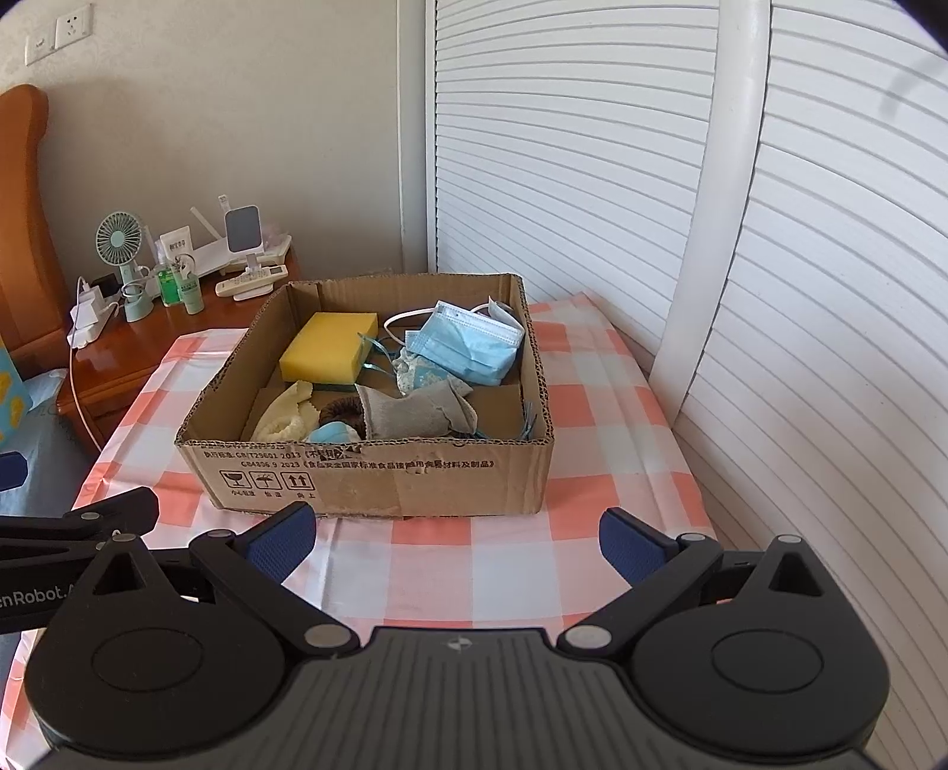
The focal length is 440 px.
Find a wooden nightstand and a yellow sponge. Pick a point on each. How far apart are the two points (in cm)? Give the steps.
Wooden nightstand: at (119, 356), depth ≈ 56.6 cm
Yellow sponge: at (329, 345), depth ≈ 38.1 cm
Offset across the image ≈ 44.7 cm
Depth offset = 56.6 − 38.1 = 18.5 cm
Distance = √(offset across the image² + depth offset²) = √(44.7² + 18.5²) = 48.4 cm
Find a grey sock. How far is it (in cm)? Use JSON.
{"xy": [409, 412], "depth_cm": 31.1}
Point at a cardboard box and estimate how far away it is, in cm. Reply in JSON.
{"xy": [380, 480], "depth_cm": 27.0}
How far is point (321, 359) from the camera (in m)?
0.365
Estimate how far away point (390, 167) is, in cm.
90.3
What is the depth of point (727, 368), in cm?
33.8
